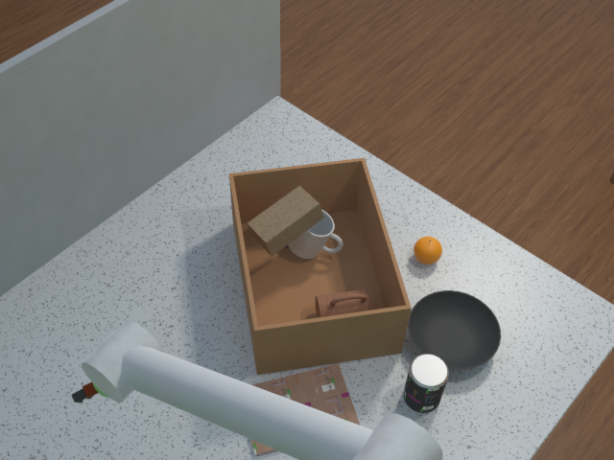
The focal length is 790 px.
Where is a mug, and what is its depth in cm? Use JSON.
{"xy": [316, 243], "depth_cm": 170.8}
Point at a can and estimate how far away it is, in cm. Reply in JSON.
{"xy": [425, 382], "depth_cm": 146.5}
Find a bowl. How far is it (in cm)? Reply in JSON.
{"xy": [455, 329], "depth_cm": 166.4}
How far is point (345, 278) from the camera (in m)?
1.741
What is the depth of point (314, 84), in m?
3.374
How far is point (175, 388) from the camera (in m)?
0.940
